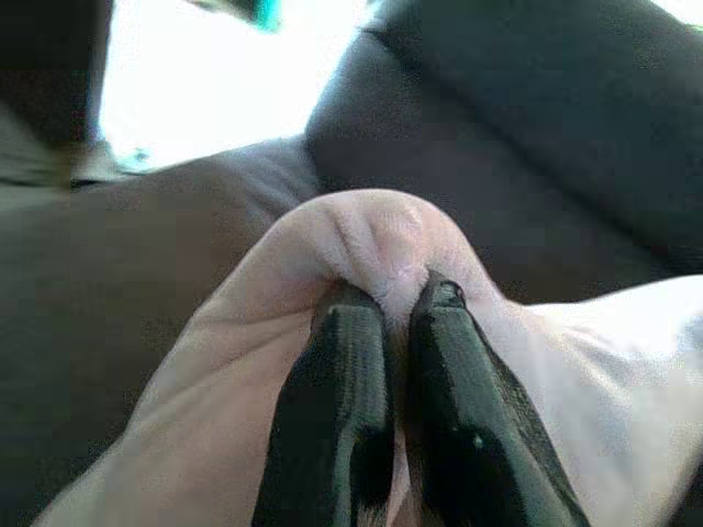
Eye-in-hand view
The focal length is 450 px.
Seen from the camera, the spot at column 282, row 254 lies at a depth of 10.2 cm.
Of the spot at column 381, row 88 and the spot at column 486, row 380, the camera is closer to the spot at column 486, row 380.
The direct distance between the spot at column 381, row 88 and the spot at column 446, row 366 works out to 53.6 cm.
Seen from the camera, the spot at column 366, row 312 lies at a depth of 7.4 cm.
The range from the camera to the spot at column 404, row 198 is 10.2 cm.
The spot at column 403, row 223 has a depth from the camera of 9.5 cm.
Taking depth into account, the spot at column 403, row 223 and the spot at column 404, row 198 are 1.0 cm apart.
